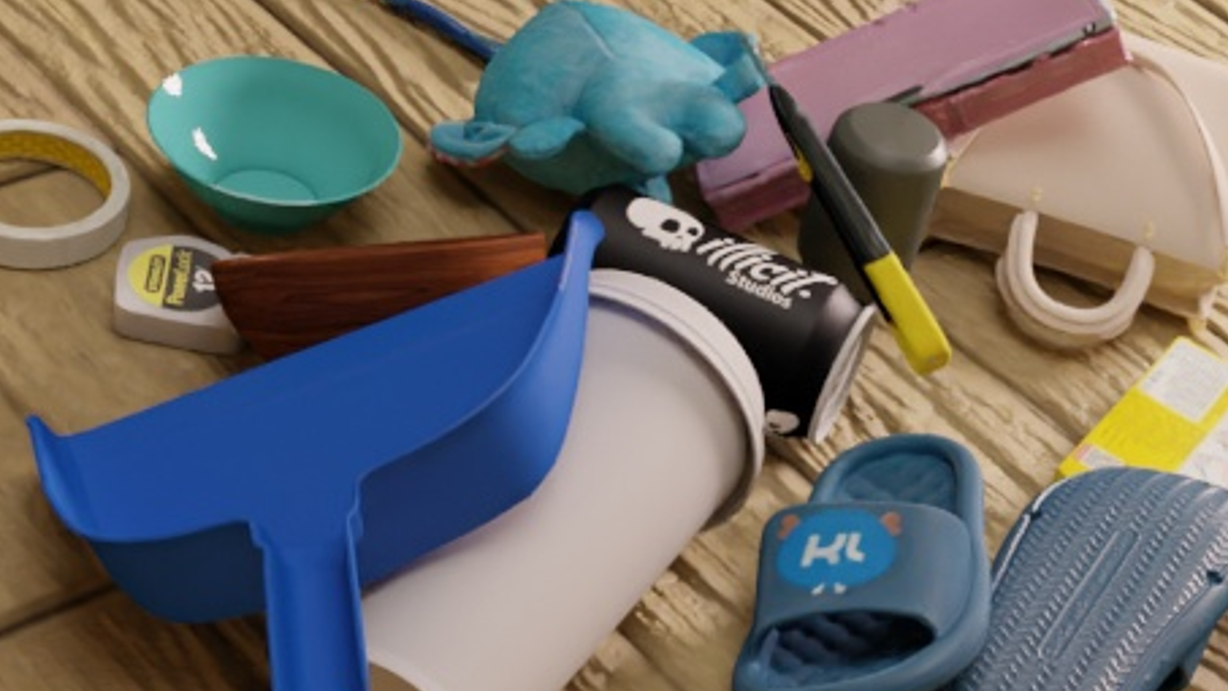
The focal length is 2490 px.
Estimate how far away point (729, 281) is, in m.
1.123
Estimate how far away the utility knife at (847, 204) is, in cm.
117.9
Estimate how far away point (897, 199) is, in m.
1.200
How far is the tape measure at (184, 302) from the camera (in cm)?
114.0
